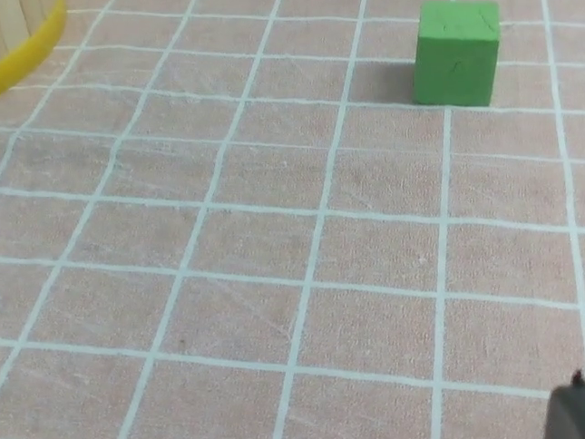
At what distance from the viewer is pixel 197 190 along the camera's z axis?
13.90 inches

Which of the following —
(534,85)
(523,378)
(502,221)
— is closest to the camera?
(523,378)

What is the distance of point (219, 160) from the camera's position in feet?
1.209

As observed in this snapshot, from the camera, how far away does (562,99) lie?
0.390m

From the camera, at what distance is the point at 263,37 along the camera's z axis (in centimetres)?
44.7

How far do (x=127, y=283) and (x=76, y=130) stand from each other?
10.9cm

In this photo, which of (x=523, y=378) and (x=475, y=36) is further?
(x=475, y=36)

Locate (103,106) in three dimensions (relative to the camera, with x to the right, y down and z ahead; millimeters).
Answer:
(-93, -56, 404)

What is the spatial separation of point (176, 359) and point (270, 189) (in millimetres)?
96

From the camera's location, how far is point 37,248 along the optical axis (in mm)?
330

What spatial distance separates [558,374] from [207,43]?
0.262m

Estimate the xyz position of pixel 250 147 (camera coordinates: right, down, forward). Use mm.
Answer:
(-19, -33, 375)

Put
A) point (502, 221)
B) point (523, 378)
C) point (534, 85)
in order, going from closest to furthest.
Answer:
point (523, 378) → point (502, 221) → point (534, 85)

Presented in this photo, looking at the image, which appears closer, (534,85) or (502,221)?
(502,221)

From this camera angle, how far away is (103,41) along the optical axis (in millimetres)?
452

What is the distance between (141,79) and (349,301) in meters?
0.185

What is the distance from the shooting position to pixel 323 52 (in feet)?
1.419

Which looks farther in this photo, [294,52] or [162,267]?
[294,52]

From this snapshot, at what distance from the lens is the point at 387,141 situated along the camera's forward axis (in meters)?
0.374

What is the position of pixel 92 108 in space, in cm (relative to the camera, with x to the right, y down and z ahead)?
(-9.9, -5.5, 40.3)

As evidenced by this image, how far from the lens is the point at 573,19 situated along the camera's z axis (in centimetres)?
44.3

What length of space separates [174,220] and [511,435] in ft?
0.519

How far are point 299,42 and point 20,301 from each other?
21.1 centimetres
